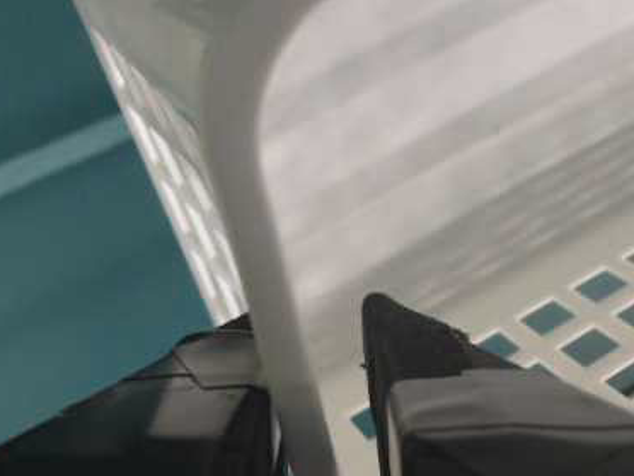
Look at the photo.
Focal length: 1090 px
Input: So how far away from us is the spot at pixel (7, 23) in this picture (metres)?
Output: 0.468 metres
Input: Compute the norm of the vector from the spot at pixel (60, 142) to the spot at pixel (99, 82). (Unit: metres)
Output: 0.032 metres
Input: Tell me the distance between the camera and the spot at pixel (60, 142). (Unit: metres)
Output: 0.493 metres
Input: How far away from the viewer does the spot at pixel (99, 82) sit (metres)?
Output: 0.493 metres
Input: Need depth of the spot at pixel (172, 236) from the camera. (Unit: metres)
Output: 0.530 metres
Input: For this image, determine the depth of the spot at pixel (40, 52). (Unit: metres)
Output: 0.477 metres
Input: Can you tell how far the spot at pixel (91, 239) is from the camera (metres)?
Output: 0.513 metres
